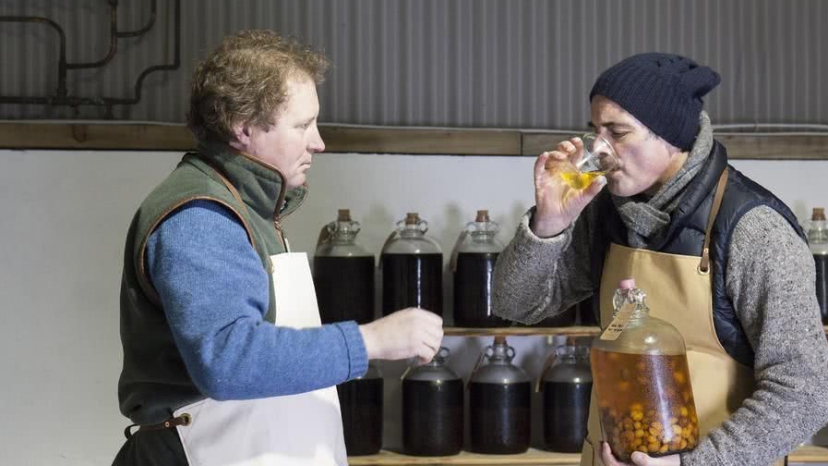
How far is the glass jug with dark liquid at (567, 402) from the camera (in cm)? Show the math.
Edges: (567, 337), (567, 452)
Actual size ≈ 32.9 cm
Size in pixels = 452 - 337 = 115 px
Focal length ≈ 1000 px
Distance = focal length * actual size / size in pixels = 1000 * 32.9 / 115 = 286.1 cm
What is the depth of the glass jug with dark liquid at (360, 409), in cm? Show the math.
Edges: (370, 363), (370, 455)
Actual size ≈ 25.9 cm
Size in pixels = 455 - 363 = 92 px
Distance = focal length * actual size / size in pixels = 1000 * 25.9 / 92 = 281.5 cm
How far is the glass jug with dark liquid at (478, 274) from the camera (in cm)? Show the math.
Edges: (477, 210), (488, 327)
Actual size ≈ 33.9 cm
Size in pixels = sqrt((488 - 477)^2 + (327 - 210)^2) = 118 px
Distance = focal length * actual size / size in pixels = 1000 * 33.9 / 118 = 287.3 cm
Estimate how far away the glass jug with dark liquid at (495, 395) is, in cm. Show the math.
Edges: (499, 336), (499, 454)
Actual size ≈ 33.8 cm
Size in pixels = 454 - 336 = 118 px
Distance = focal length * actual size / size in pixels = 1000 * 33.8 / 118 = 286.4 cm
